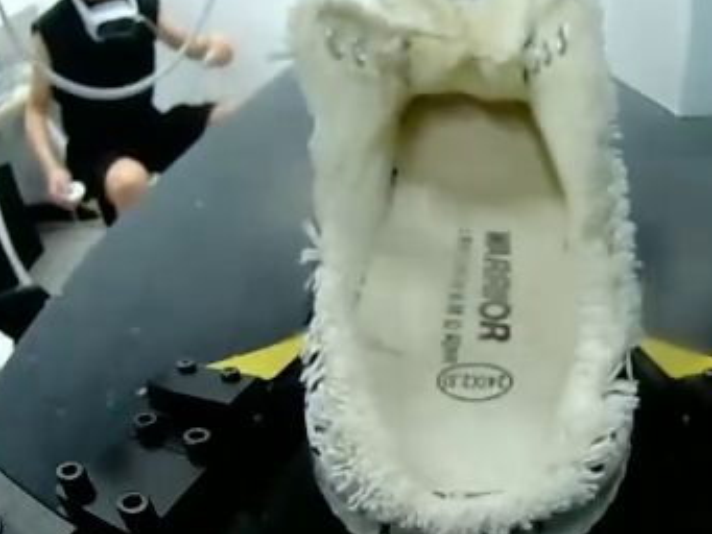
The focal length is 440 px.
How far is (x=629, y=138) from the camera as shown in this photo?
24.3cm

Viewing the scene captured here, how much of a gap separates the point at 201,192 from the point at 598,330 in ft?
0.787

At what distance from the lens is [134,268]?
0.206m

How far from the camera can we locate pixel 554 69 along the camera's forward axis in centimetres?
11.2

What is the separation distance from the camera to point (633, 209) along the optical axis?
7.03 inches

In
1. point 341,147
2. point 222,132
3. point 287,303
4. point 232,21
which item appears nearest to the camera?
point 341,147

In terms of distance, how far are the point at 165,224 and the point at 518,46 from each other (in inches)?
8.06

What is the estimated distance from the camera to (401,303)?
4.79 inches

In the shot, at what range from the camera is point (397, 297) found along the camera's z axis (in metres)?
0.123

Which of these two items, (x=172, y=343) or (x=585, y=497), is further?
(x=172, y=343)

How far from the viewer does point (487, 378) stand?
10.3 centimetres

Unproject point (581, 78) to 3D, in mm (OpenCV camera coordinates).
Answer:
(60, -51, 101)

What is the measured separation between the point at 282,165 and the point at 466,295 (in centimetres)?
19.1

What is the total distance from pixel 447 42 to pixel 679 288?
127mm

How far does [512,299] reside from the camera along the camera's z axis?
0.117 meters

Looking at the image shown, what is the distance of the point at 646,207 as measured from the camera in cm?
17.9

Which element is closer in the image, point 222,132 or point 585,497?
point 585,497

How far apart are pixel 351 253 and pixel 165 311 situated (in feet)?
0.336

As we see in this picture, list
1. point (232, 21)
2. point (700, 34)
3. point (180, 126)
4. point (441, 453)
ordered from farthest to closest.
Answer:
1. point (232, 21)
2. point (180, 126)
3. point (700, 34)
4. point (441, 453)

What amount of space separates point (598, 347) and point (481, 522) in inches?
1.80

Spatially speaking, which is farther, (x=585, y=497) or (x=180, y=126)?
(x=180, y=126)

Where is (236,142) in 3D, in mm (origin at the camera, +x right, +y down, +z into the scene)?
(-97, -92, 333)

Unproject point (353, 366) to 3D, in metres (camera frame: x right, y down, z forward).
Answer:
(-0.001, 0.021, 0.095)
